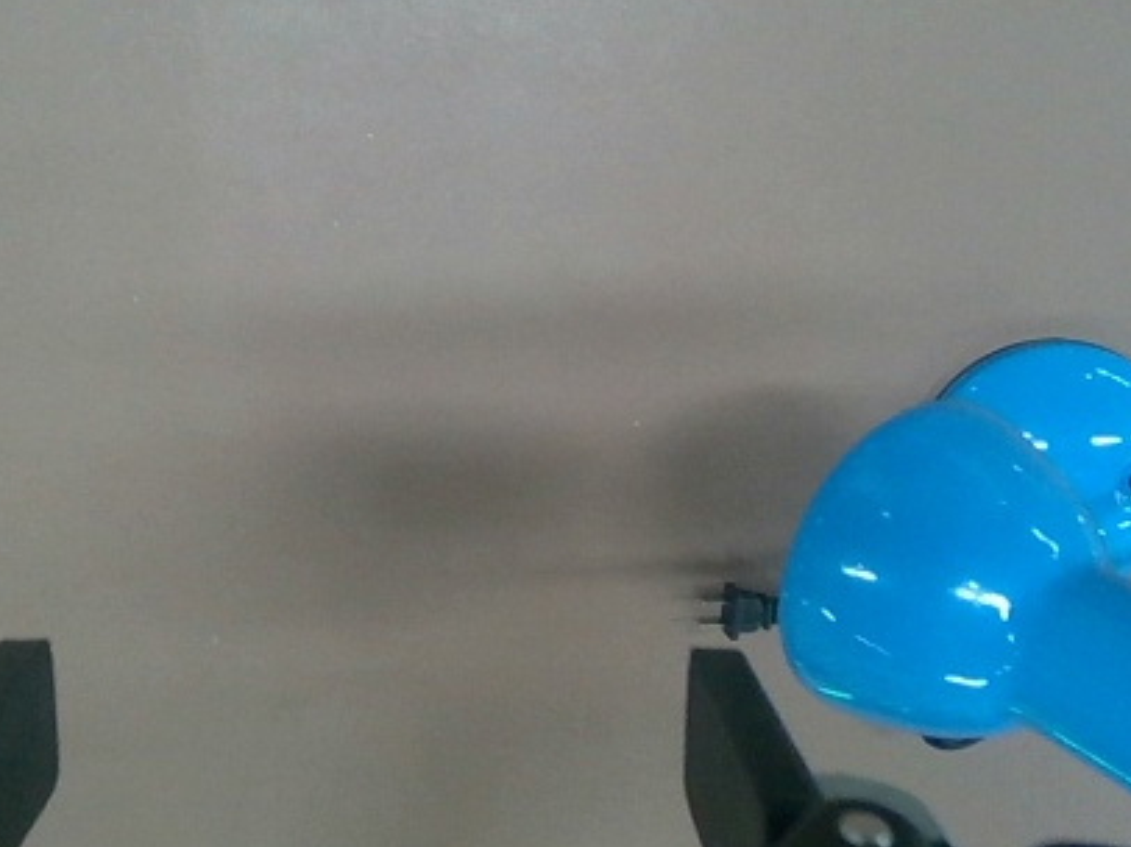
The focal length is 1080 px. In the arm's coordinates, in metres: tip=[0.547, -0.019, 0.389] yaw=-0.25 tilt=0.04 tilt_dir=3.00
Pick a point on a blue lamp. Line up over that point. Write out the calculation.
Blue lamp: pixel (962, 603)
Where the gripper would land: (451, 304)
Gap right in the image ≈ 0.161 m
Gap up in the image ≈ -0.059 m
Image right, in the arm's axes = (cos(yaw), sin(yaw)) = (cos(-0.25), sin(-0.25)) = (0.969, -0.247)
Image up, in the arm's axes = (-sin(yaw), cos(yaw)) = (0.247, 0.969)
Move = gap right * image right + gap up * image up = 0.161 * (0.969, -0.247) + (-0.059) * (0.247, 0.969) = (0.141, -0.097) m
Target = tip + move = (0.547, -0.019) + (0.141, -0.097) = (0.688, -0.116) m
Distance to move = sqrt(0.141^2 + (-0.097)^2) = 0.171 m
Lined up already (within 0.02 m)? 0.171 >= 0.02, so no
